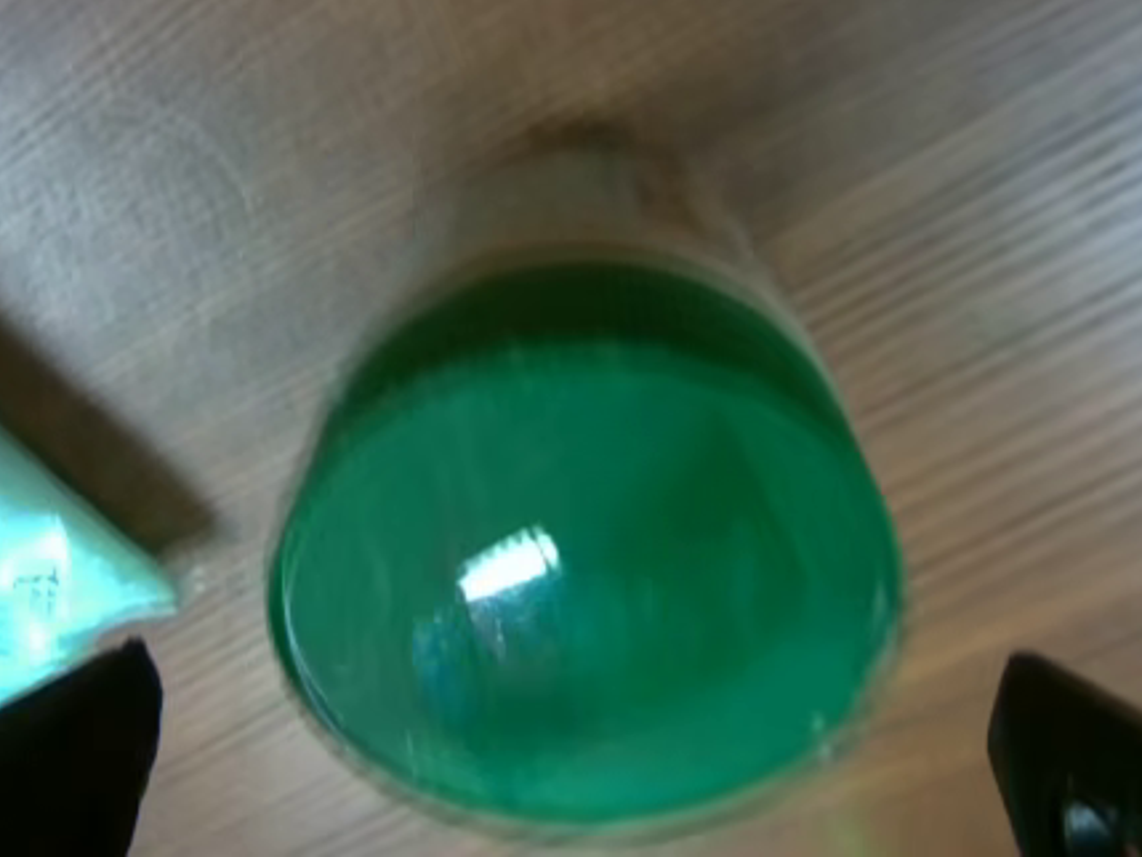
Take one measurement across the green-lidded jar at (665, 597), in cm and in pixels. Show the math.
True size ≈ 6.7 cm
Endpoints: (365, 355), (837, 736)
Size in the image = √((837 − 365)² + (736 − 355)²) = 607 px
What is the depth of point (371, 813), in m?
0.23
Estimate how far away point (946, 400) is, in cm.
17.2
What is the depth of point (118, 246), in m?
0.16
